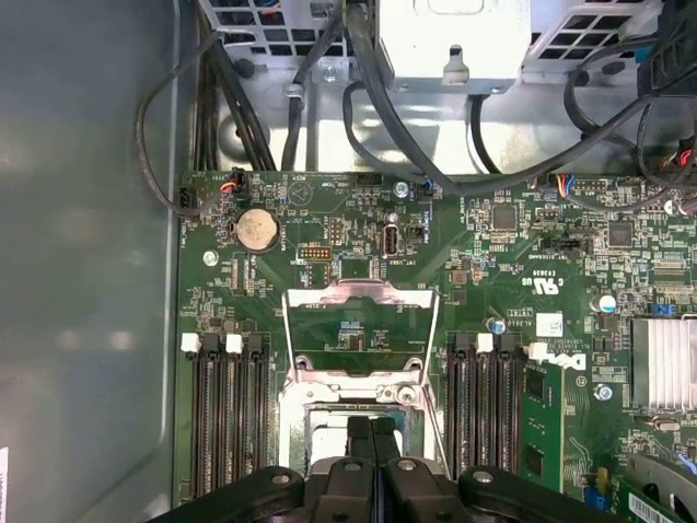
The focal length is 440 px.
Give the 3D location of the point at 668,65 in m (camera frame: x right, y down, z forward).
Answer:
(0.119, -0.073, 0.161)

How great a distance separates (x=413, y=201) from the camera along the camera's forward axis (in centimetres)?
21.7

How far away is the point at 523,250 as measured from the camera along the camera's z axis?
216 mm

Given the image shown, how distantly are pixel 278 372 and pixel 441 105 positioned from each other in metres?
0.163

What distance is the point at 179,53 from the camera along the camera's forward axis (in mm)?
215

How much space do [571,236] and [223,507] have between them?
0.197 meters

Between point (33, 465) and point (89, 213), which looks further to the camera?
point (89, 213)

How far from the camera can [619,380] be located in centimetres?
21.2

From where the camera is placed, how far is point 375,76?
0.491 feet

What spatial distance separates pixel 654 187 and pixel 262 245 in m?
0.198

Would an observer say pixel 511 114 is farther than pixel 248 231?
Yes

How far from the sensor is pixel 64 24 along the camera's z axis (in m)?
0.131

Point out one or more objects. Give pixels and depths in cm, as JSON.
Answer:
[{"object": "cpu cover", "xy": [360, 289], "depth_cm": 21.0}]

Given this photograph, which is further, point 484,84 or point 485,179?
point 485,179

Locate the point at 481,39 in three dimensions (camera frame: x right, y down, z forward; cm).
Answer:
(4.2, -7.0, 13.7)

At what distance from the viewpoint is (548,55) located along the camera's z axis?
0.728 ft

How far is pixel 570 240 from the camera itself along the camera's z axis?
0.210 meters

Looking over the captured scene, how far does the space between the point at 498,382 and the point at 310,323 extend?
3.75 inches
